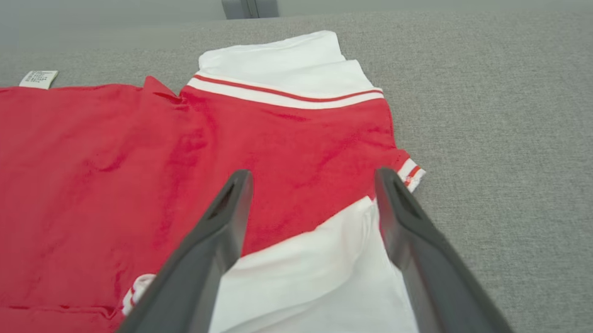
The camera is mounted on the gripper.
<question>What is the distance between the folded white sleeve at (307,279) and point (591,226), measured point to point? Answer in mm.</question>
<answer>About 186 millimetres apart.</answer>
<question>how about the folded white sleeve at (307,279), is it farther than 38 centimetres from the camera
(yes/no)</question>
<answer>no</answer>
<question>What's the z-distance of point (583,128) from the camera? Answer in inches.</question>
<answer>That's 9 inches.</answer>
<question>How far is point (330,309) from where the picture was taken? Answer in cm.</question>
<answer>About 15 centimetres from the camera.</answer>
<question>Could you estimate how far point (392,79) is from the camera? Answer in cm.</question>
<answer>Roughly 26 centimetres.</answer>
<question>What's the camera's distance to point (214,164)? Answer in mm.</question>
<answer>Somewhere near 226 millimetres.</answer>
